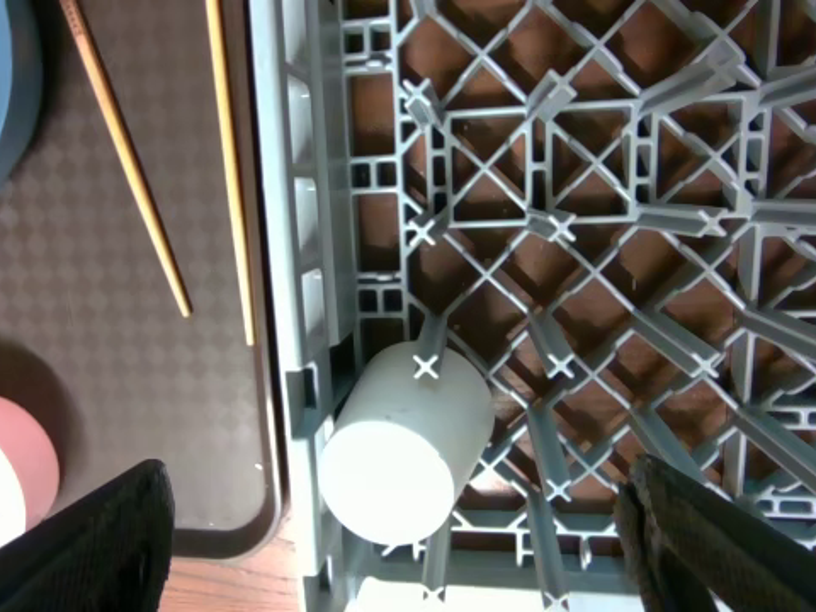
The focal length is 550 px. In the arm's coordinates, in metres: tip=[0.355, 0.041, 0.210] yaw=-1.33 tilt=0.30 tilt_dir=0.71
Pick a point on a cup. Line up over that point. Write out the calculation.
Cup: pixel (402, 444)
Spot straight below the gripper: (444, 306)
Error right in the image ≈ -0.012 m
Error up in the image ≈ -0.043 m
Image right, in the arm's axes = (cos(yaw), sin(yaw)) = (cos(-1.33), sin(-1.33)) = (0.238, -0.971)
Image up, in the arm's axes = (-sin(yaw), cos(yaw)) = (0.971, 0.238)
Move = error right × image right + error up × image up = -0.012 × (0.238, -0.971) + (-0.043) × (0.971, 0.238) = (-0.045, 0.001) m
New position = tip + move = (0.355, 0.041) + (-0.045, 0.001) = (0.310, 0.042) m
Length of the move = √((-0.045)² + 0.001²) = 0.045 m
Lined up already (within 0.02 m)? 0.045 ≥ 0.02, so no
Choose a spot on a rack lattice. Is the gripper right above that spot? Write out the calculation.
Rack lattice: pixel (616, 255)
Spot straight below the gripper: (444, 306)
Error right in the image ≈ 0.090 m
Error up in the image ≈ 0.029 m
Image right, in the arm's axes = (cos(yaw), sin(yaw)) = (cos(-1.33), sin(-1.33)) = (0.238, -0.971)
Image up, in the arm's axes = (-sin(yaw), cos(yaw)) = (0.971, 0.238)
Move = error right × image right + error up × image up = 0.090 × (0.238, -0.971) + 0.029 × (0.971, 0.238) = (0.050, -0.080) m
New position = tip + move = (0.355, 0.041) + (0.050, -0.080) = (0.405, -0.039) m
Length of the move = √(0.050² + (-0.080)²) = 0.094 m
Lined up (within 0.02 m)? 0.094 ≥ 0.02, so no
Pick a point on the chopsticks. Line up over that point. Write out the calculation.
Chopsticks: pixel (128, 170)
Spot straight below the gripper: (444, 306)
Error right in the image ≈ -0.184 m
Error up in the image ≈ 0.074 m
Image right, in the arm's axes = (cos(yaw), sin(yaw)) = (cos(-1.33), sin(-1.33)) = (0.238, -0.971)
Image up, in the arm's axes = (-sin(yaw), cos(yaw)) = (0.971, 0.238)
Move = error right × image right + error up × image up = -0.184 × (0.238, -0.971) + 0.074 × (0.971, 0.238) = (0.028, 0.196) m
New position = tip + move = (0.355, 0.041) + (0.028, 0.196) = (0.383, 0.237) m
Length of the move = √(0.028² + 0.196²) = 0.198 m
Lined up already (within 0.02 m)? 0.198 ≥ 0.02, so no
